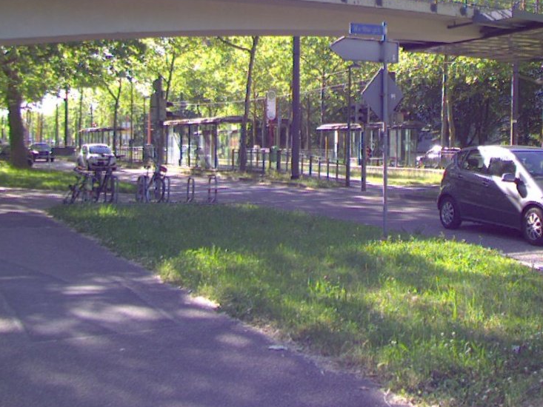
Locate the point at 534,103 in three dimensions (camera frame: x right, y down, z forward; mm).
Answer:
(24254, -8852, 66098)

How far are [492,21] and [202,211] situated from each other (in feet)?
41.0

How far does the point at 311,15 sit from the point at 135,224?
10778 millimetres

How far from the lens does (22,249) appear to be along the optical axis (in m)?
9.86

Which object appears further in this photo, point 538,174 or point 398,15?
point 398,15

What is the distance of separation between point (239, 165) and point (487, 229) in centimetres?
2264

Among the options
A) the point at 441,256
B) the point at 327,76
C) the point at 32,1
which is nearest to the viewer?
the point at 441,256

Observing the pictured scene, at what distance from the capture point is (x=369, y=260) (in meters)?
8.47

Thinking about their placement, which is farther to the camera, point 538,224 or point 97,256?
point 538,224

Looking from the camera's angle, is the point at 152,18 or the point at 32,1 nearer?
the point at 32,1

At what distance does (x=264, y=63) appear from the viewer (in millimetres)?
57246

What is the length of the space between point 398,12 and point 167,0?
7.53 meters

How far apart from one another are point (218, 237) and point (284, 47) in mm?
43811

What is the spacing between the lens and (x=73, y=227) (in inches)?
487

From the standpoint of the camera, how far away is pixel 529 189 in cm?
1191

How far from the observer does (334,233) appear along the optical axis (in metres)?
11.2

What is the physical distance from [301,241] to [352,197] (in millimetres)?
11793

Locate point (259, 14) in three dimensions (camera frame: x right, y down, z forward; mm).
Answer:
(-301, -4920, 19583)

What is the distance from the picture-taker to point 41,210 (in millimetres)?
15233

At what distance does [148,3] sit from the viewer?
18.0m

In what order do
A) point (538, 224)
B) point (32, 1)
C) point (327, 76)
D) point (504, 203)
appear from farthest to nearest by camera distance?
point (327, 76) → point (32, 1) → point (504, 203) → point (538, 224)

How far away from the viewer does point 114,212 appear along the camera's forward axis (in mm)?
13162

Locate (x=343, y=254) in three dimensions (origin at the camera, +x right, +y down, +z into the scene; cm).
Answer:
(89, 59, 904)
